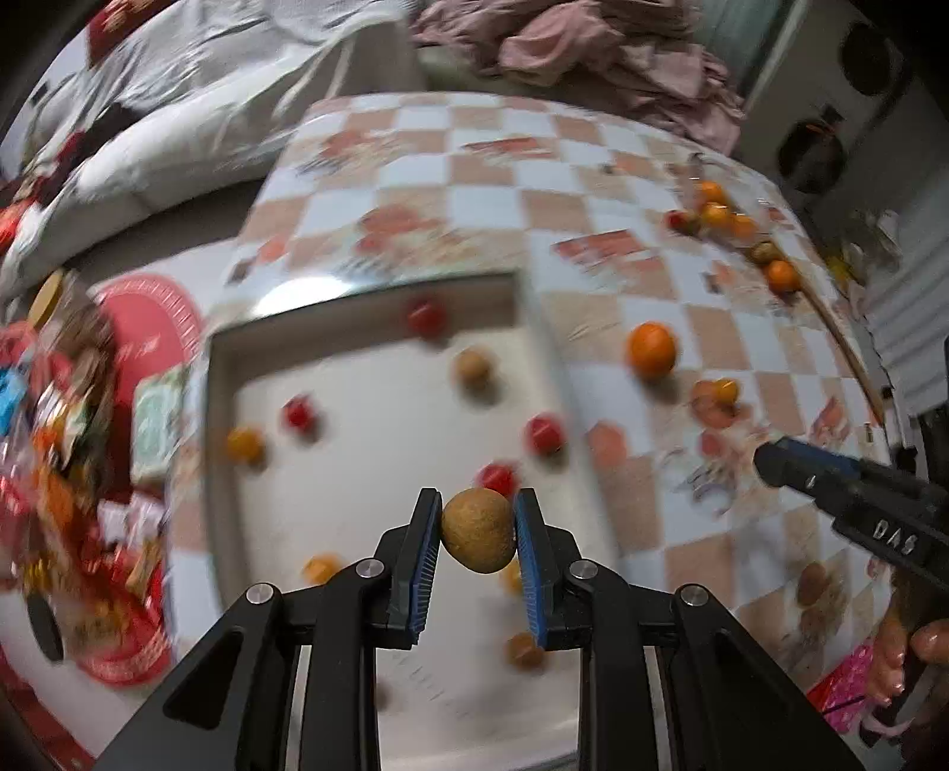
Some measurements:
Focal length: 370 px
1. Before I pick it up, is the red fruit at <545, 435> wider than 0.05 m?
No
2. Seen from the camera, which is farther off, the brown round fruit at <522, 652> or the red fruit at <545, 435>?
The red fruit
